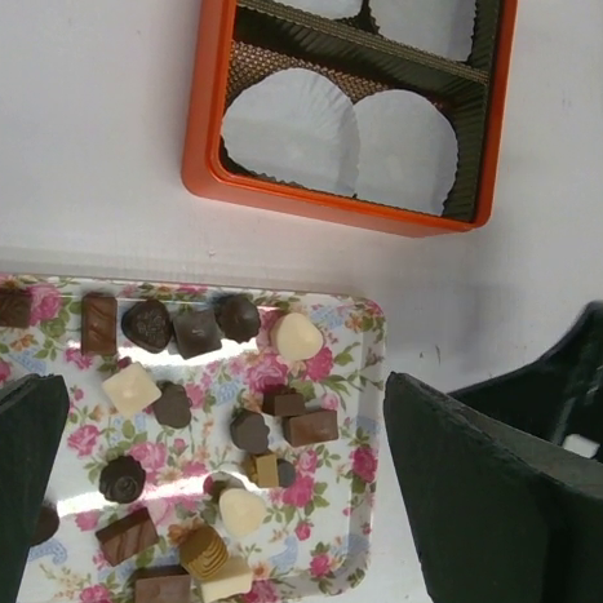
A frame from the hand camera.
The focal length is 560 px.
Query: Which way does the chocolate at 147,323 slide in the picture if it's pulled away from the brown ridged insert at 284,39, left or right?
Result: Left.
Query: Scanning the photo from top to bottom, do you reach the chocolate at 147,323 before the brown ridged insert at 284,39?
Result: No.
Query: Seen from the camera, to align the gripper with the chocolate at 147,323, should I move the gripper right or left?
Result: Left.
